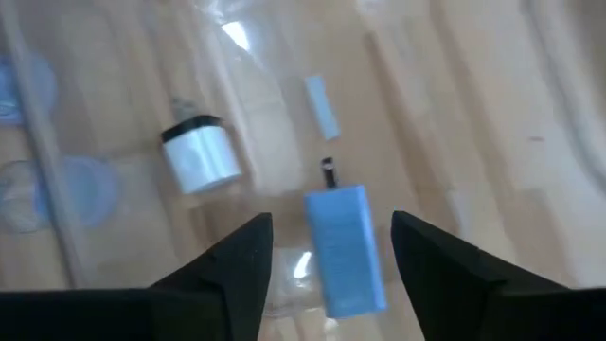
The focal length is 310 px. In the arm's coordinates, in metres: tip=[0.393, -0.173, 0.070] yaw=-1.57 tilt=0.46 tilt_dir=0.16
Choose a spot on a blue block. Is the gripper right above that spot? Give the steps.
Blue block: pixel (339, 218)
Spot straight below the gripper: (337, 218)
Gap right in the image ~ 0.000 m
Gap up in the image ~ 0.000 m
Image right, in the arm's axes = (cos(yaw), sin(yaw)) = (cos(-1.57), sin(-1.57)) = (0.001, -1.000)
Image up, in the arm's axes = (-sin(yaw), cos(yaw)) = (1.000, 0.001)
Move = gap right * image right + gap up * image up = 0.000 * (0.001, -1.000) + 0.000 * (1.000, 0.001) = (0.000, 0.000) m
Target = tip + move = (0.393, -0.173) + (0.000, 0.000) = (0.393, -0.173) m
Distance to move = sqrt(0.000**2 + 0.000**2) = 0.000 m
Lined up (within 0.02 m)? 0.000 < 0.02, so yes
